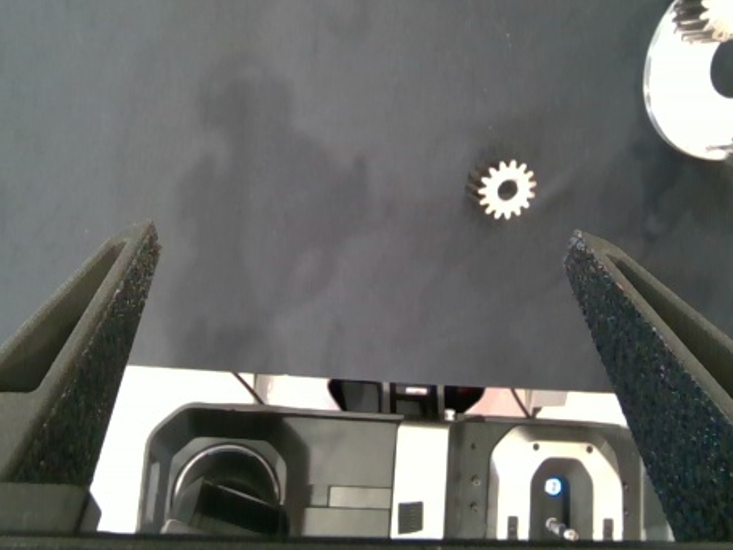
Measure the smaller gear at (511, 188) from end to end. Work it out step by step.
Physical size ≈ 4.5 cm
Edge pixels: (470, 196), (535, 185)
Size in pixels = √((535 - 470)² + (196 - 185)²) = 66 px
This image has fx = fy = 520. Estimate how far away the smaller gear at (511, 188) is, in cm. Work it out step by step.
Depth = focal length × physical size / size in pixels = 520 × 4.5 / 66 = 35.5 cm
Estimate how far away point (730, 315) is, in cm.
44.8
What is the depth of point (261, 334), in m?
0.415
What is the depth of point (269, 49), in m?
0.345
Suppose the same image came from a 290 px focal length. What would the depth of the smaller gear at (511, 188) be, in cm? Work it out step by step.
Depth = focal length × physical size / size in pixels = 290 × 4.5 / 66 = 19.8 cm
